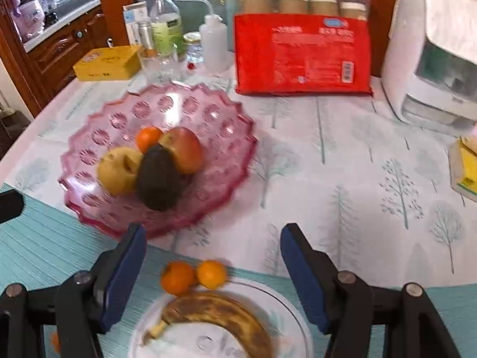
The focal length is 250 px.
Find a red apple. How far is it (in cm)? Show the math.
Pixel: (181, 142)
Opposite edges: (170, 130), (199, 169)
Span in pixels = √((199 − 170)² + (169 − 130)²) = 49 px
Actual span ≈ 6.8 cm
Depth = focal length × actual span / span in pixels = 250 × 6.8 / 49 = 34.7 cm
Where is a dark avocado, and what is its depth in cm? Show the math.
Pixel: (158, 186)
Opposite edges: (151, 209), (169, 152)
Span in pixels = √((169 − 151)² + (209 − 152)²) = 60 px
Actual span ≈ 7.3 cm
Depth = focal length × actual span / span in pixels = 250 × 7.3 / 60 = 30.4 cm
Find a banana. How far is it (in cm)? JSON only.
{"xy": [197, 307], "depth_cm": 22.7}
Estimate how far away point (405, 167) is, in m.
0.340
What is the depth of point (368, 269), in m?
0.252
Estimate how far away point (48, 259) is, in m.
0.291
